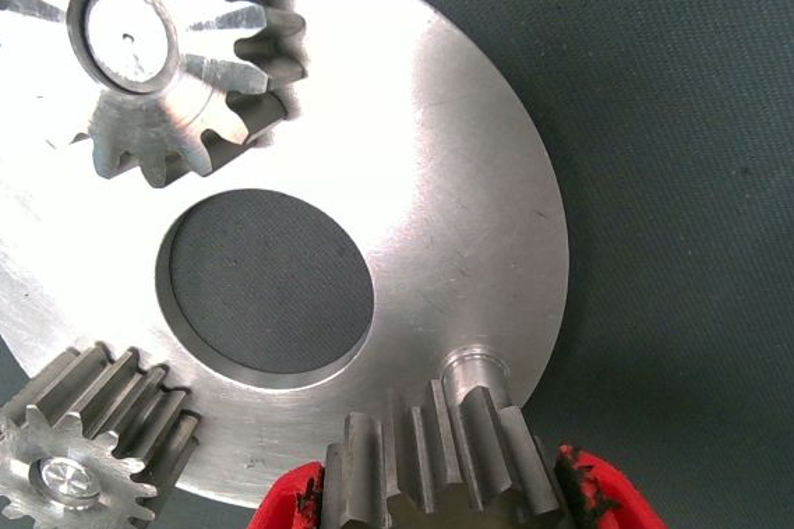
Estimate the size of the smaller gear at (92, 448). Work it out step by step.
Real size: about 4.3 cm
Edge pixels: (19, 517), (161, 385)
Size in pixels = sqrt((161 - 19)^2 + (517 - 385)^2) = 194 px
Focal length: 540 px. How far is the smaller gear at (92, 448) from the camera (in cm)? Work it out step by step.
Distance = focal length * real size / size in pixels = 540 * 4.3 / 194 = 12.0 cm
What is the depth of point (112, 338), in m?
0.129
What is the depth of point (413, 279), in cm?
12.0
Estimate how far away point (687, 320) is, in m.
0.130
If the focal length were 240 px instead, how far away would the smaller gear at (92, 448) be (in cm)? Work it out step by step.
Distance = focal length * real size / size in pixels = 240 * 4.3 / 194 = 5.3 cm
